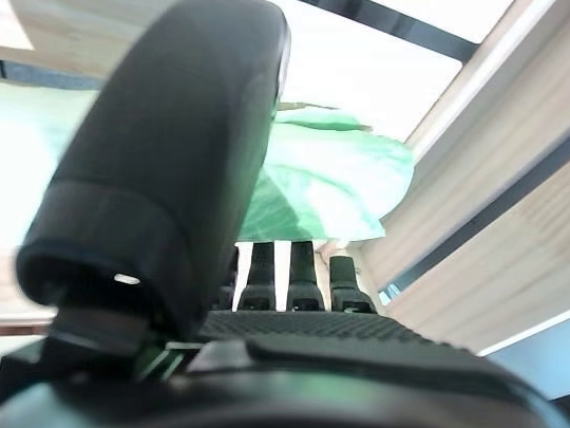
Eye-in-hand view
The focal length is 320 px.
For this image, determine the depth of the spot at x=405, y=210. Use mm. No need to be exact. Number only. 260
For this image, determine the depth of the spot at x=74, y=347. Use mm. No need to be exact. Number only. 47
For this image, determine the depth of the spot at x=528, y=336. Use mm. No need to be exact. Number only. 192
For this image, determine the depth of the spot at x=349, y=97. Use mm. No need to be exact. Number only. 204
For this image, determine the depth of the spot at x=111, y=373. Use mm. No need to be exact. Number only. 49
